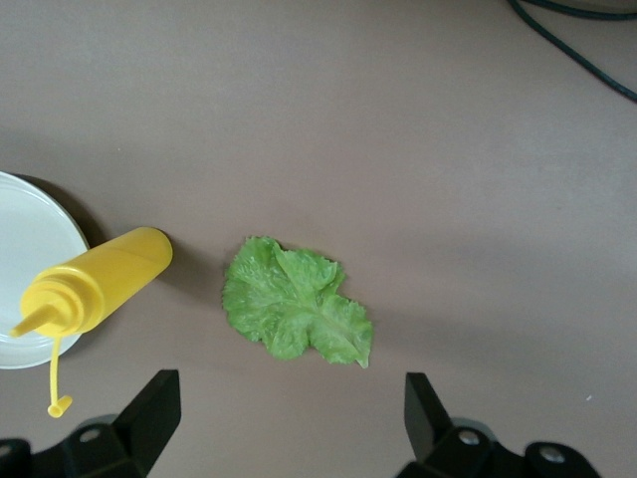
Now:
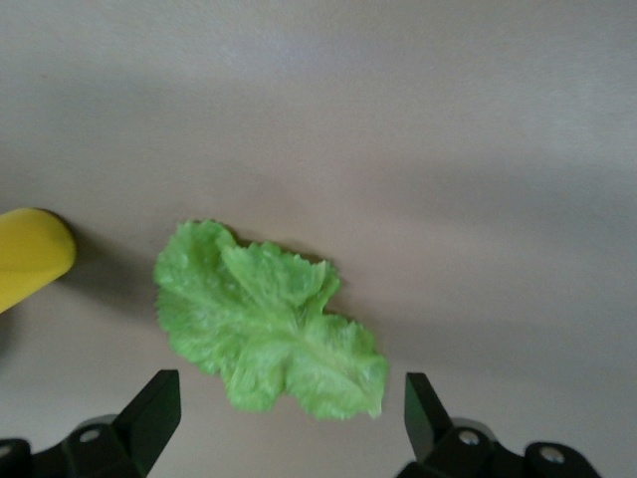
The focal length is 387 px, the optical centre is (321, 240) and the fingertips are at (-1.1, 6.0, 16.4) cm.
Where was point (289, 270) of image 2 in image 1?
[318, 265]
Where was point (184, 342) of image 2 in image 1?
[241, 316]
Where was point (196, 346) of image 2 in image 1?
[249, 319]
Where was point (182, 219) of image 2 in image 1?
[248, 235]
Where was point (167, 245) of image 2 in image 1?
[239, 250]
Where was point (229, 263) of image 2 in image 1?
[281, 261]
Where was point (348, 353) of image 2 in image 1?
[348, 323]
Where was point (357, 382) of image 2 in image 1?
[353, 343]
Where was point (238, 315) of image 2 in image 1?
[279, 297]
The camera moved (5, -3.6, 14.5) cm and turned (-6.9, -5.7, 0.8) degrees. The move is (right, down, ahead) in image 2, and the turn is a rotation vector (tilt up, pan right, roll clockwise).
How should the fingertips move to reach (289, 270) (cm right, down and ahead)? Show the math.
Same point in image 1: (318, 265)
Lens distortion: small
With the camera's turn undone = (318, 265) rotated by (6.9, 5.7, -0.8) degrees = (357, 218)
Parallax in x = 357 - 289 = 68 px
Pixels from centre = 357 - 321 = 36 px
Depth = (focal length * move right - pixels from centre * move ahead) / parallax = (387 * 5 - 36 * 14.5) / 68 = (1935 - 522) / 68 = 1413 / 68 = 20.8 cm
Right of the camera = (x - centre x) * depth / focal length = (289 - 321) * 20.8 / 387 = -1.7 cm
Down from the camera = (y - centre y) * depth / focal length = (270 - 240) * 20.8 / 387 = 1.6 cm
From the fingertips = (right, down, depth) - fingertips = (-1.7, 1.6, 20.8) - (-1.1, 6.0, 16.4) = (-0.6, -4.4, 4.4) cm
Between the fingers? no
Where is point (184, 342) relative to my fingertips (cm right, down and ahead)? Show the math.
Same point in image 1: (241, 316)
Lens distortion: small
With the camera's turn undone = (241, 316) rotated by (6.9, 5.7, -0.8) degrees = (282, 268)
Parallax in x = 282 - 184 = 98 px
Pixels from centre = 282 - 321 = -39 px
Depth = (focal length * move right - pixels from centre * move ahead) / parallax = (387 * 5 - (-39) * 14.5) / 98 = (1935 - (-565.5)) / 98 = 2500.5 / 98 = 25.5 cm
Right of the camera = (x - centre x) * depth / focal length = (184 - 321) * 25.5 / 387 = -9.0 cm
Down from the camera = (y - centre y) * depth / focal length = (342 - 240) * 25.5 / 387 = 6.7 cm
From the fingertips = (right, down, depth) - fingertips = (-9.0, 6.7, 25.5) - (-1.1, 6.0, 16.4) = (-7.9, 0.7, 9.1) cm
Between the fingers? no
